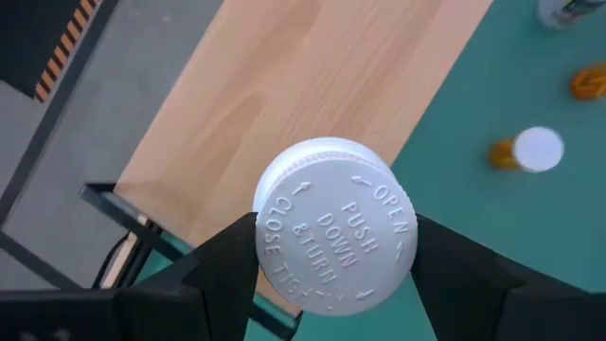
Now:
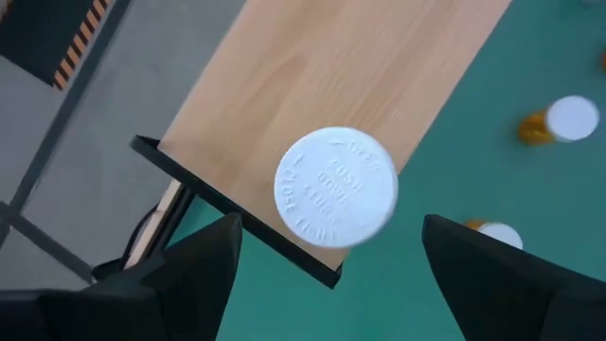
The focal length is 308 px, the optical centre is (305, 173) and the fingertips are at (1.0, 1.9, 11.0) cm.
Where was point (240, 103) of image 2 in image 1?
[198, 144]
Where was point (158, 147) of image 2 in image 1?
[114, 190]
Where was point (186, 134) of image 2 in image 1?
[141, 176]
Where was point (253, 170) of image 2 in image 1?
[212, 213]
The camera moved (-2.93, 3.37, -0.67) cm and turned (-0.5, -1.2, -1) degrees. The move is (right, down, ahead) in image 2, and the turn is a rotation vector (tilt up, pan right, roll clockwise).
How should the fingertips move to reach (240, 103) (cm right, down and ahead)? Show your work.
Match in image 1: (198, 144)
Lens distortion: small
Corrected for the turn = (198, 144) rotated by (0.5, 1.2, 1) degrees = (206, 140)
Disparity in y = 140 - 103 = 37 px
Pixels from centre = 140 - 173 = -33 px
Depth = (focal length × move down - pixels from centre × move ahead) / disparity = (308 × 3.37 - (-33) × (-0.67)) / 37 = (1037.96 - 22.11) / 37 = 1015.85 / 37 = 27.5 cm
Right of the camera = (x - centre x) × depth / focal length = (240 - 305) × 27.5 / 308 = -5.8 cm
Down from the camera = (y - centre y) × depth / focal length = (103 - 173) × 27.5 / 308 = -6.2 cm
Offset = (right, down, depth) - fingertips = (-5.8, -6.2, 27.5) - (1.0, 1.9, 11.0) = (-6.8, -8.1, 16.5) cm
Between the fingers? no
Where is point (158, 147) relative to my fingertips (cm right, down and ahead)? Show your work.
Match in image 1: (114, 190)
Lens distortion: small
Corrected for the turn = (114, 190) rotated by (0.5, 1.2, 1) degrees = (123, 184)
Disparity in y = 184 - 147 = 37 px
Pixels from centre = 184 - 173 = 11 px
Depth = (focal length × move down - pixels from centre × move ahead) / disparity = (308 × 3.37 - 11 × (-0.67)) / 37 = (1037.96 - (-7.37)) / 37 = 1045.33 / 37 = 28.3 cm
Right of the camera = (x - centre x) × depth / focal length = (158 - 305) × 28.3 / 308 = -13.5 cm
Down from the camera = (y - centre y) × depth / focal length = (147 - 173) × 28.3 / 308 = -2.4 cm
Offset = (right, down, depth) - fingertips = (-13.5, -2.4, 28.3) - (1.0, 1.9, 11.0) = (-14.5, -4.3, 17.3) cm
Between the fingers? no
